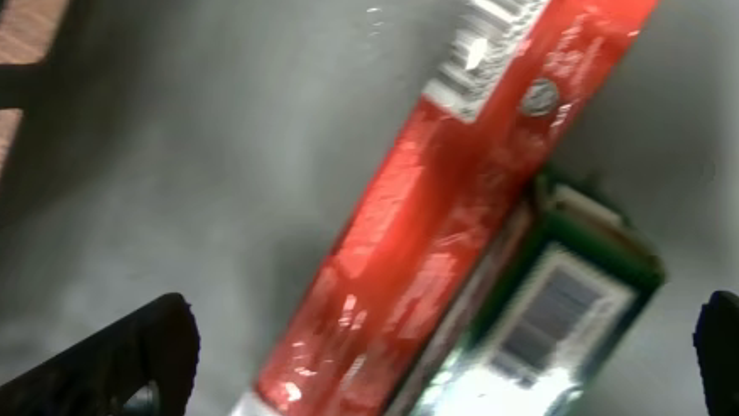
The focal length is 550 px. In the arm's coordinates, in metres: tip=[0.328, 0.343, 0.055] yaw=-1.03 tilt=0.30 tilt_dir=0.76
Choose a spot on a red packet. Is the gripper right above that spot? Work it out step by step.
Red packet: pixel (555, 10)
Going straight down, the gripper lands at: (454, 255)
Error right in the image ~ 0.020 m
Error up in the image ~ 0.055 m
Image right, in the arm's axes = (cos(yaw), sin(yaw)) = (cos(-1.03), sin(-1.03)) = (0.515, -0.857)
Image up, in the arm's axes = (-sin(yaw), cos(yaw)) = (0.857, 0.515)
Move = error right * image right + error up * image up = 0.020 * (0.515, -0.857) + 0.055 * (0.857, 0.515) = (0.057, 0.011) m
Goal = tip + move = (0.328, 0.343) + (0.057, 0.011) = (0.385, 0.354) m
Length of the move = sqrt(0.057**2 + 0.011**2) = 0.058 m
Lined up (within 0.02 m)? 0.058 >= 0.02, so no
